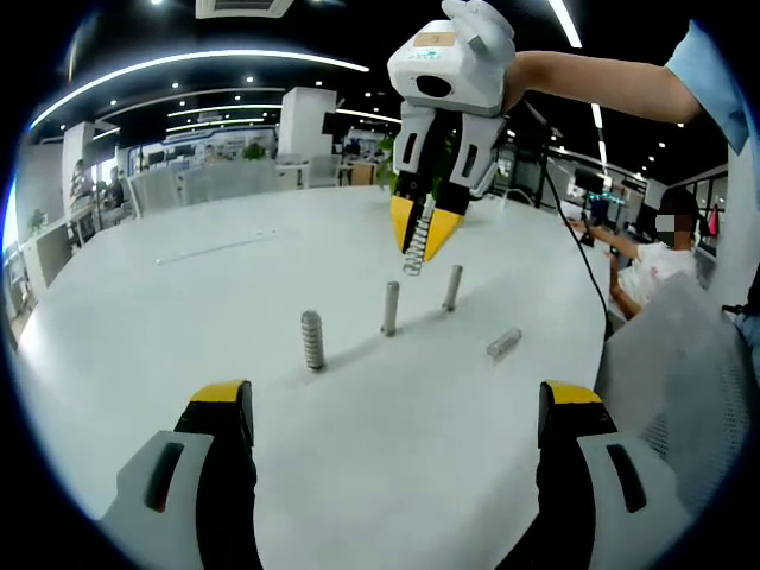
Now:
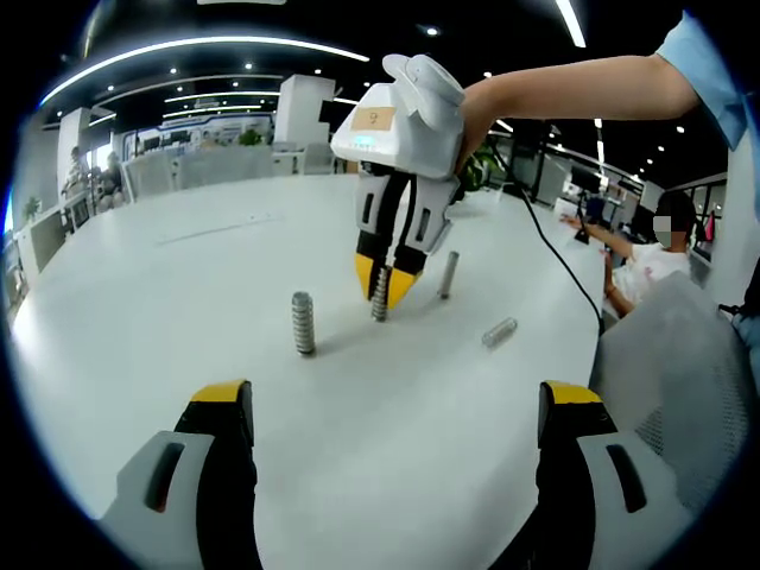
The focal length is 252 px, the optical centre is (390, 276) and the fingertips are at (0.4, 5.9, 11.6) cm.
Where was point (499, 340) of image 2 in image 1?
[504, 350]
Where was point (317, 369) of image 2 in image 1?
[326, 384]
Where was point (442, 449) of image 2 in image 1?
[445, 459]
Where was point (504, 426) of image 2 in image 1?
[507, 436]
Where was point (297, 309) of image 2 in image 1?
[306, 327]
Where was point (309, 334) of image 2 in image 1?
[318, 350]
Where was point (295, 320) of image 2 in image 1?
[304, 337]
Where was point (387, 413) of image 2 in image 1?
[393, 425]
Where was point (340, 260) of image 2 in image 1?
[348, 277]
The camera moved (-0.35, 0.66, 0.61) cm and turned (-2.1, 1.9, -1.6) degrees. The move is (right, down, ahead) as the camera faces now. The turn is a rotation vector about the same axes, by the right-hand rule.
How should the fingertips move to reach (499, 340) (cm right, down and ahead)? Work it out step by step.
Same point in image 1: (504, 350)
Lens distortion: small
Corrected for the turn = (504, 350) rotated by (2.1, -1.9, 1.6) degrees = (491, 342)
Disparity in x = 491 - 499 = -8 px, too small to triangulate
Depth by eye ≈ 23.9 cm
Right of the camera ≈ 11.3 cm
Down from the camera ≈ 6.6 cm
From the fingertips = (right, down, depth) - fingertips = (11.3, 6.6, 23.9) - (0.4, 5.9, 11.6) = (10.9, 0.7, 12.3) cm
Between the fingers? no
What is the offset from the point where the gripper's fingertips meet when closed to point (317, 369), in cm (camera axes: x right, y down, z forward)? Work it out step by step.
Same point in image 1: (326, 384)
Lens distortion: small
Corrected for the turn = (326, 384) rotated by (2.1, -1.9, 1.6) degrees = (315, 372)
Disparity in y = 372 - 369 = 3 px, too small to triangulate
Depth by eye ≈ 18.3 cm
Right of the camera ≈ -5.7 cm
Down from the camera ≈ 7.3 cm
From the fingertips = (right, down, depth) - fingertips = (-5.7, 7.3, 18.3) - (0.4, 5.9, 11.6) = (-6.1, 1.4, 6.7) cm
Between the fingers? no
